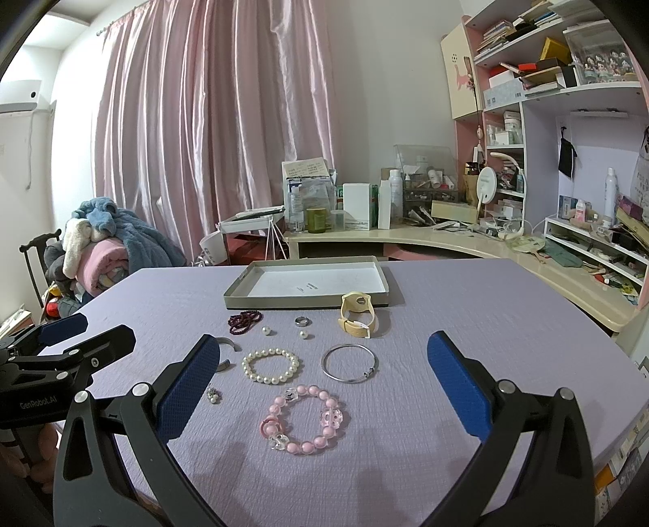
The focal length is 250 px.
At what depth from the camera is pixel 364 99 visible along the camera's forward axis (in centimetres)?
108.4

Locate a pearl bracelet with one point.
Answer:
(270, 366)

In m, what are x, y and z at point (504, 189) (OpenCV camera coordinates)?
(0.763, -0.314, 0.820)

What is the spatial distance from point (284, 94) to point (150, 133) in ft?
2.728

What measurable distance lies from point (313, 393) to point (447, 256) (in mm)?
753

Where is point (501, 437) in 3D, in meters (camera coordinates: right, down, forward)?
(0.048, 0.047, 0.042)

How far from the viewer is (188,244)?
49.66 inches

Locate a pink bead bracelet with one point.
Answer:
(304, 418)

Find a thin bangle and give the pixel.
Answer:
[349,361]

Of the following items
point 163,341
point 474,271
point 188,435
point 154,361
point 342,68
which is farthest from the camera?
point 342,68

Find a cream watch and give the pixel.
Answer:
[356,316]

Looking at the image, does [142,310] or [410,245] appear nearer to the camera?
[142,310]

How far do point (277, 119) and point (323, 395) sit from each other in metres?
1.278

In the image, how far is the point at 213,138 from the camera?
1070 mm

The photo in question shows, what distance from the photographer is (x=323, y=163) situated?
1056 millimetres

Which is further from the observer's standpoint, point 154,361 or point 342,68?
point 342,68

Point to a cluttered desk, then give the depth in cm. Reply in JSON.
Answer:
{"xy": [405, 237], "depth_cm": 87.7}

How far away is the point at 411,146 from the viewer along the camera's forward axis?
3.667ft

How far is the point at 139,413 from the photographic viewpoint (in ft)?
0.162

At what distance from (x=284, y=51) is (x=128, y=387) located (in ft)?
4.841

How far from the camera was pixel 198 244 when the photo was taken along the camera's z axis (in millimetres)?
1267

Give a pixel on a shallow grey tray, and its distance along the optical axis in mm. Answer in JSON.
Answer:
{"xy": [239, 289], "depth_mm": 490}

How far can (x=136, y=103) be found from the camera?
38.40 inches
